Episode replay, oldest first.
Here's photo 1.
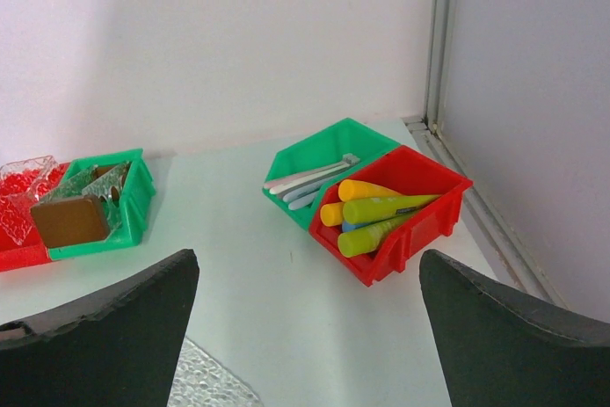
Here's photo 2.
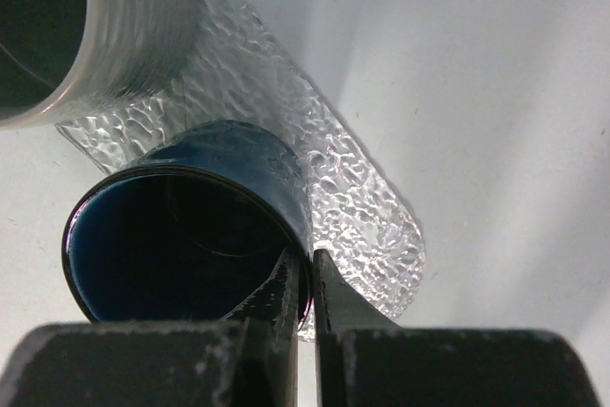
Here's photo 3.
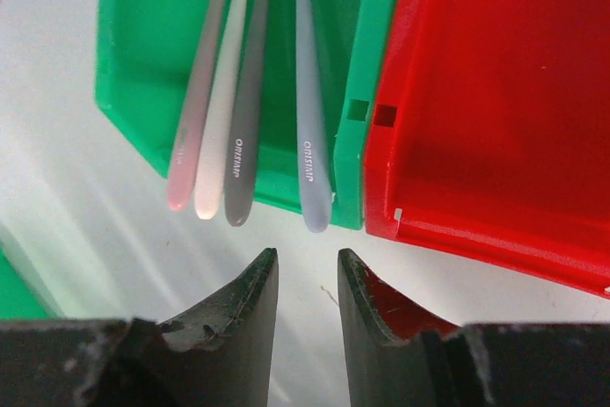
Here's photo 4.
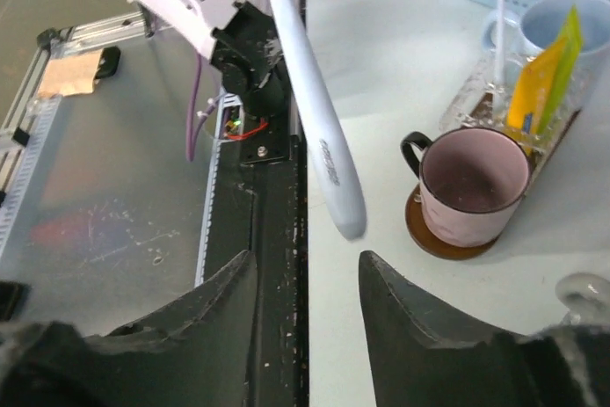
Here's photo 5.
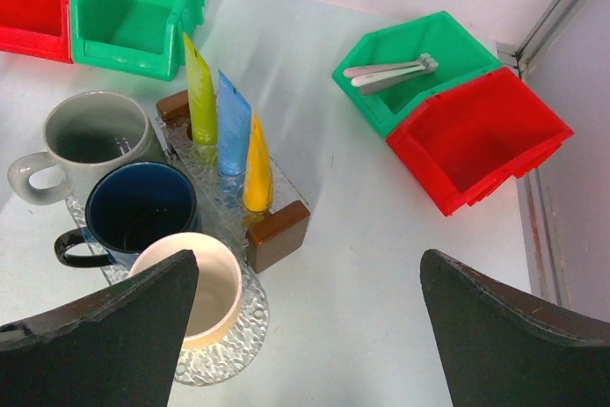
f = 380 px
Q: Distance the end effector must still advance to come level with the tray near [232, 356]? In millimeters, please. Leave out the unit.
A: 35
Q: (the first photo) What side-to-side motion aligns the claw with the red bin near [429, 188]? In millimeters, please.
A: 161 to the right
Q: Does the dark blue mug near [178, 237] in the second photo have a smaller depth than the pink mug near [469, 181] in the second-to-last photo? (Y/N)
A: Y
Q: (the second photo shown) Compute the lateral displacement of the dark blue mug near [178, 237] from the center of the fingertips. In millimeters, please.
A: 68 to the left
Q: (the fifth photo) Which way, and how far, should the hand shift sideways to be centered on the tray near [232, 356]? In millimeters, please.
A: 69 to the left
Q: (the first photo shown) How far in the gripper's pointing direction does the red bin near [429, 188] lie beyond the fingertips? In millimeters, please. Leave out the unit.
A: 263
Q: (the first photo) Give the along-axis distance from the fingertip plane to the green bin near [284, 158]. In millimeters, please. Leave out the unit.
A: 346
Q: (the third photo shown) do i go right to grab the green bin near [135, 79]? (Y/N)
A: N
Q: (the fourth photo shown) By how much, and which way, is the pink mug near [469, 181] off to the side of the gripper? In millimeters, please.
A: 166 to the right
